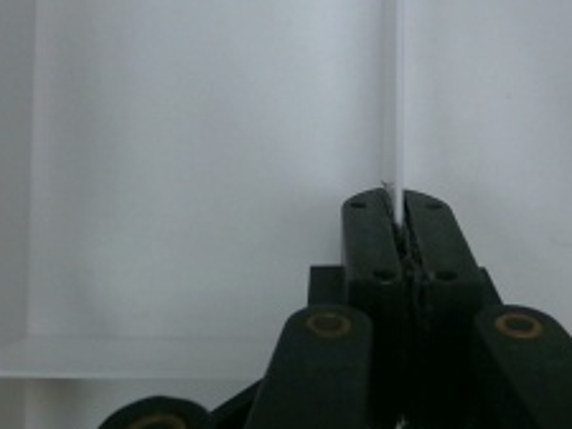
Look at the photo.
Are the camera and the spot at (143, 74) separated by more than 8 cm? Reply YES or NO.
YES
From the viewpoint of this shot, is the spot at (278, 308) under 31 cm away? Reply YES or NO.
YES
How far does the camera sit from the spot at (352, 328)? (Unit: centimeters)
7.0 cm
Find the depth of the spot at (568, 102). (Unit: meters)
0.152 m
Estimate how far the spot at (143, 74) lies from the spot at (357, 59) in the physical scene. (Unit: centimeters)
6.0 cm
